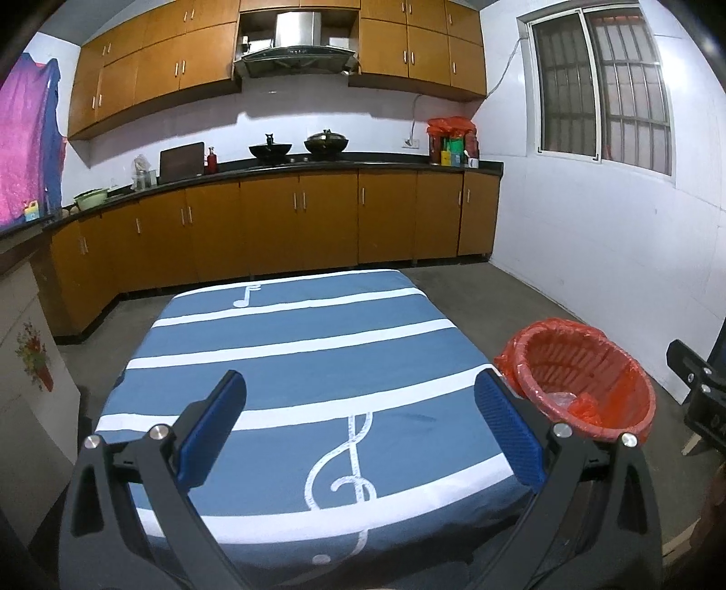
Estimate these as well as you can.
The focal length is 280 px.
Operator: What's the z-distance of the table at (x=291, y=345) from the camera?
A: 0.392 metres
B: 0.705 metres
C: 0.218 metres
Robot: A
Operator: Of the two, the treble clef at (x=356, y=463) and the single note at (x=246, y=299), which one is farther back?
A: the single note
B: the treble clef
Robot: A
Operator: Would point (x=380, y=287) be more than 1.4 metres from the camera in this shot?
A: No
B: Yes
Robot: A
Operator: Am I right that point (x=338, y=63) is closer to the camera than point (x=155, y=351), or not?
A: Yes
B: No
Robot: B
